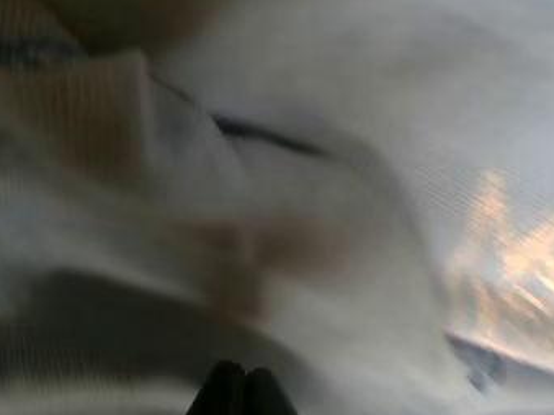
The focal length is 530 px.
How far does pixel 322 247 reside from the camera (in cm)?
9.7

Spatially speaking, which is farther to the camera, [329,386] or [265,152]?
[329,386]

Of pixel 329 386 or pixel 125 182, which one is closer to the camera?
pixel 125 182

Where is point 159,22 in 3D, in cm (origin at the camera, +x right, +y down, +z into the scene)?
(-1.7, -2.7, 7.5)

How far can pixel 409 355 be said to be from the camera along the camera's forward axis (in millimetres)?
116

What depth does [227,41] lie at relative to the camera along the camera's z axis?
0.258ft

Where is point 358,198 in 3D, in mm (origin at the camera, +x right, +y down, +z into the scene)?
(14, -2, 96)

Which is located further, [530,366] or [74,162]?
[530,366]

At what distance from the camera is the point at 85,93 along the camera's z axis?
0.075 metres

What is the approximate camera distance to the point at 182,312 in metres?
0.098

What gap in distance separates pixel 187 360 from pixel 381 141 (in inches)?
2.14

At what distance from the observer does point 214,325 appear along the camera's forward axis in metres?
0.100

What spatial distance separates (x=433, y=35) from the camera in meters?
0.082

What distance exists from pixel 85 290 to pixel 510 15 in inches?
3.25

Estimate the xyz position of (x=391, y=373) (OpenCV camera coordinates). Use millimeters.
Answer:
(24, 36, 116)

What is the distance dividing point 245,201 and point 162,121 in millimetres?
20

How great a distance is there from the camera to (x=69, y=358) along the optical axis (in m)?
0.095

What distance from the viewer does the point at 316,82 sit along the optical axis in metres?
0.085

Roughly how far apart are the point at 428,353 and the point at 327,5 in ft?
0.256

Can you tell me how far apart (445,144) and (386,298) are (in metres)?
0.032
